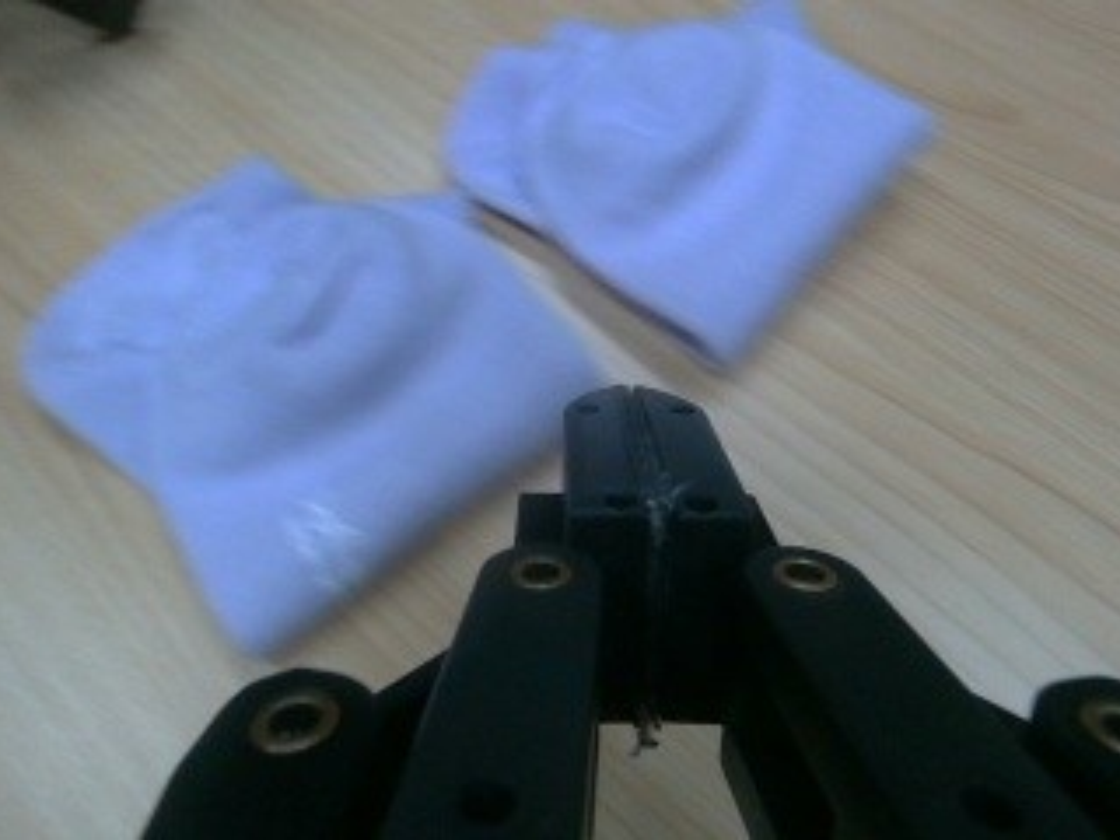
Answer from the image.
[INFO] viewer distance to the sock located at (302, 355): 16.3 cm
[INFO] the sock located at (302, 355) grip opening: 8.5 cm
